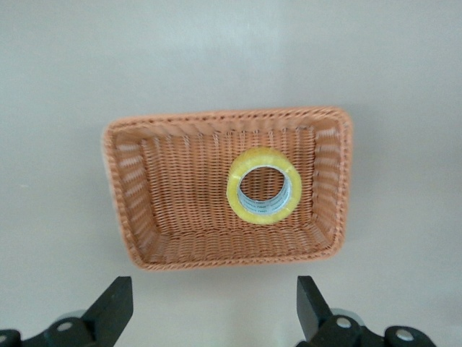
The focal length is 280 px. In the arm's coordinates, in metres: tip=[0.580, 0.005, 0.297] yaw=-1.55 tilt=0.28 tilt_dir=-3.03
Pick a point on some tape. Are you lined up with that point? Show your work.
Tape: at (270, 211)
Where the gripper would land: (220, 149)
Error right in the image ≈ 0.073 m
Error up in the image ≈ -0.089 m
Image right, in the arm's axes = (cos(yaw), sin(yaw)) = (cos(-1.55), sin(-1.55)) = (0.021, -1.000)
Image up, in the arm's axes = (-sin(yaw), cos(yaw)) = (1.000, 0.021)
Move = error right * image right + error up * image up = 0.073 * (0.021, -1.000) + (-0.089) * (1.000, 0.021) = (-0.087, -0.075) m
Target = tip + move = (0.580, 0.005) + (-0.087, -0.075) = (0.493, -0.070) m
Length of the move = sqrt((-0.087)^2 + (-0.075)^2) = 0.115 m
Lined up (within 0.02 m)? 0.115 >= 0.02, so no
